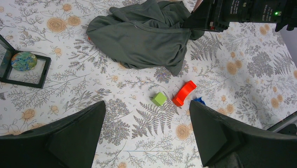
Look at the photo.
Distance between end-effector fingertips and the shirt at [139, 39]? Round it. Don't use digits.
ten inches

How much more must the gripper move forward for its fingers to be level with the round blue-green brooch at [23, 61]? Round it. Don't use digits.
six inches

Q: lateral offset of the round blue-green brooch at [23, 61] from the end effector's fingertips. Round it. Don't use digits.
left by ten inches

